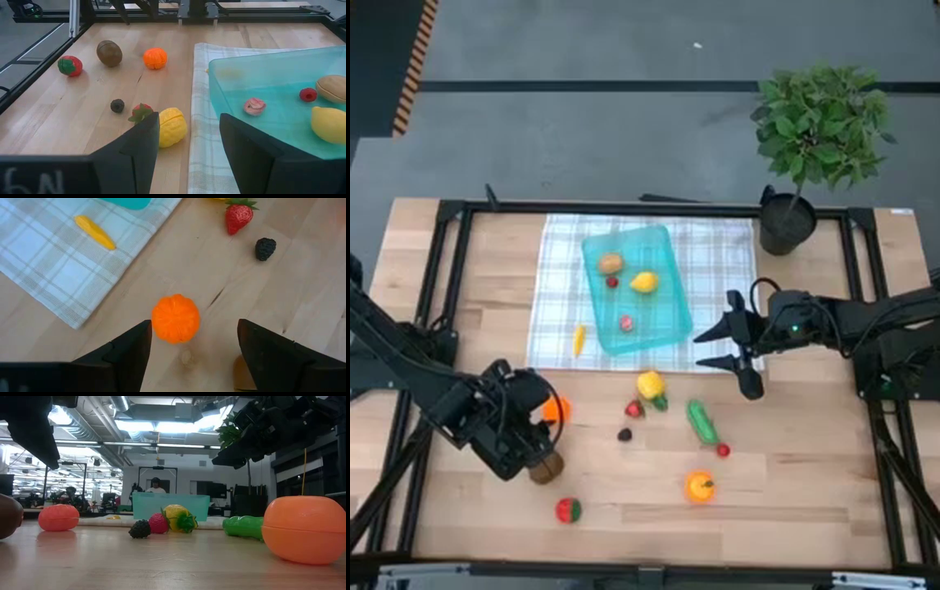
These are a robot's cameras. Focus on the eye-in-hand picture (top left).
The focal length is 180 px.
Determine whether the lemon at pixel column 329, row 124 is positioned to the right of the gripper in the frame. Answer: Yes.
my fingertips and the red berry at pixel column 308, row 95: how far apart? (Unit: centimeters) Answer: 28.1
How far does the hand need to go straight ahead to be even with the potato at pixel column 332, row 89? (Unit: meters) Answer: 0.163
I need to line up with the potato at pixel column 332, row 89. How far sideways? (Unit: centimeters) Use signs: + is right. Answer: +24.1
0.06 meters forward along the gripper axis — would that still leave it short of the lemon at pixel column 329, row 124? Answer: Yes.
